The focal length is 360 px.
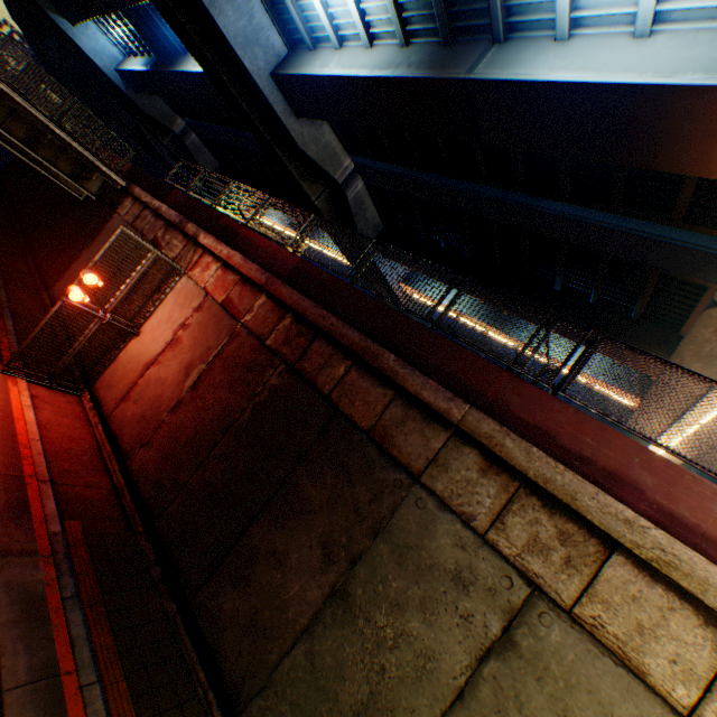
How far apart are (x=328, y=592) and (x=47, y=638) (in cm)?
396

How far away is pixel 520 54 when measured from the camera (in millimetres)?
9297

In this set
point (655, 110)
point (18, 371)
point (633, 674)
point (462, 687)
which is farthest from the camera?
point (18, 371)

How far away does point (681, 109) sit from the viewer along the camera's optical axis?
7289mm

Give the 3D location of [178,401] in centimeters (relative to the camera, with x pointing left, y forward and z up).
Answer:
(459, 916, -110)

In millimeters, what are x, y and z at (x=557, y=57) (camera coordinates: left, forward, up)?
(-4815, 8680, 7283)

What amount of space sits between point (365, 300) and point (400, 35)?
9.91 m

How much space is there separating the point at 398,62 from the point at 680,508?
13915 mm

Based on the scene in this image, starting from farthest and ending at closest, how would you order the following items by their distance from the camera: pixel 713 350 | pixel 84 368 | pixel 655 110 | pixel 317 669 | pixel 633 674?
pixel 713 350
pixel 84 368
pixel 655 110
pixel 317 669
pixel 633 674

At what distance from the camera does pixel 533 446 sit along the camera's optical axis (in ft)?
16.6

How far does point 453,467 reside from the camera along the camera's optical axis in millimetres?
5551

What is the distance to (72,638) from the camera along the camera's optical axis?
523 centimetres

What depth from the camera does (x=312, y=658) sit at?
541 centimetres

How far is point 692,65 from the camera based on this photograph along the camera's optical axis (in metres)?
7.01

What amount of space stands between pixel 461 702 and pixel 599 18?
528 inches

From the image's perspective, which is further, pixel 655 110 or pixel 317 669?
pixel 655 110

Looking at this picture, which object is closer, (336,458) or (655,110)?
(336,458)

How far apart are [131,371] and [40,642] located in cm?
711

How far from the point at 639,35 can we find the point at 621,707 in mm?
11887

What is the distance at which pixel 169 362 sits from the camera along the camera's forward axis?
10031 mm

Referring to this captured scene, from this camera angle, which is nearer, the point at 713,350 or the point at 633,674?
the point at 633,674

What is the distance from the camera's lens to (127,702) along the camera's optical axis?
196 inches

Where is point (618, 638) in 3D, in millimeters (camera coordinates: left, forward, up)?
(-2949, 4059, -3164)
